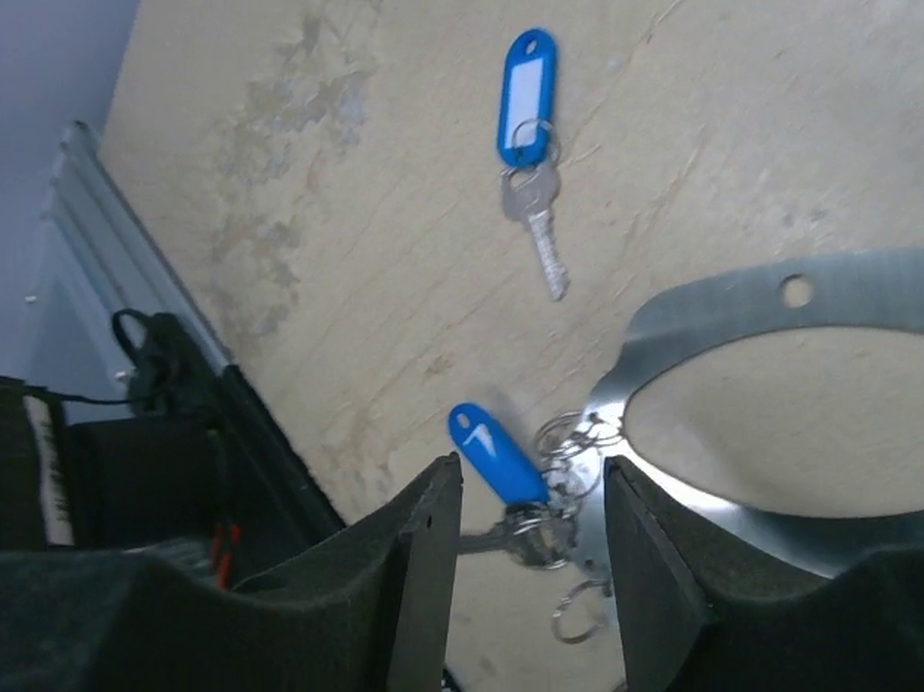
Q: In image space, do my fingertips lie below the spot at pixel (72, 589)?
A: no
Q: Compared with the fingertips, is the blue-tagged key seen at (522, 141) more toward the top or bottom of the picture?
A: top
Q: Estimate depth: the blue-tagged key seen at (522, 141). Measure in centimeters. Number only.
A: 22.1
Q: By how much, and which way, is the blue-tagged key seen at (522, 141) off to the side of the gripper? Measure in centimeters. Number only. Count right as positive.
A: -0.4
